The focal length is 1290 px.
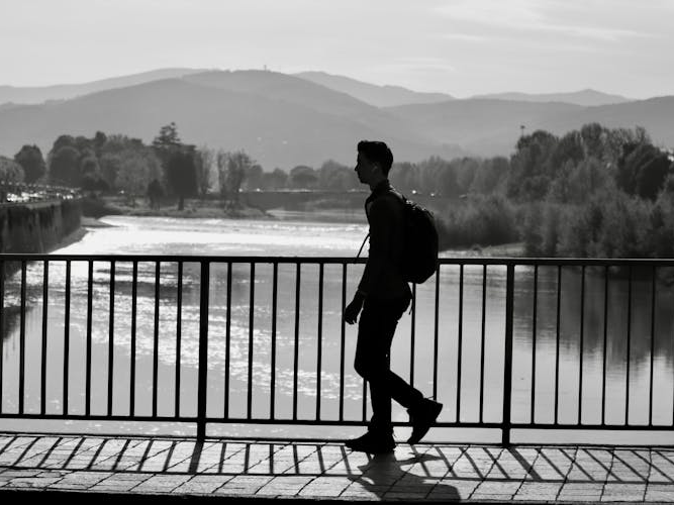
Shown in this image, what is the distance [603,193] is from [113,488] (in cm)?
7094

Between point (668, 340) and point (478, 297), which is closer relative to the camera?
point (668, 340)

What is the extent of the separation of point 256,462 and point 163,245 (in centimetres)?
6532

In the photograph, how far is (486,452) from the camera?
7327 mm

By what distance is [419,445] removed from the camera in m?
7.50

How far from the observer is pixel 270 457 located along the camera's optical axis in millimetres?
7057

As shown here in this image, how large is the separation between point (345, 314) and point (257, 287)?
129 ft

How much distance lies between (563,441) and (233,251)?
47.0 metres

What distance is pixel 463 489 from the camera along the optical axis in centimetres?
632

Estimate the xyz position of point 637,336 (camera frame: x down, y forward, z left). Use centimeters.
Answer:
(250, 3826, -891)

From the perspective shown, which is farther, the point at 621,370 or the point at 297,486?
the point at 621,370

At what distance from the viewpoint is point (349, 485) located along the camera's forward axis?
20.9ft

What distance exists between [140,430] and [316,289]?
75.3 ft

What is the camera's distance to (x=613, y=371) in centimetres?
3091

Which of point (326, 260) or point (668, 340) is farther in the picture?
point (668, 340)

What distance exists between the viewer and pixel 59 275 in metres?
55.7

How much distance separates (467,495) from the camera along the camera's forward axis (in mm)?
6188

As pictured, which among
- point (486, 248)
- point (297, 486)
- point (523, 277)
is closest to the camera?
point (297, 486)

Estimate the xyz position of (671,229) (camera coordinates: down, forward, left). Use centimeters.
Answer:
(-109, 6203, -1610)

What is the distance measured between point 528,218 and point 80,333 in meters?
48.8

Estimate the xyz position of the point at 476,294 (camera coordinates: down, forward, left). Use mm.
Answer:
(1538, 47315, -5114)

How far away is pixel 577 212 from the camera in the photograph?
2827 inches

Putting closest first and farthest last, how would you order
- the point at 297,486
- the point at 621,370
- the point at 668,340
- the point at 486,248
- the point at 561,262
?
the point at 297,486, the point at 561,262, the point at 621,370, the point at 668,340, the point at 486,248
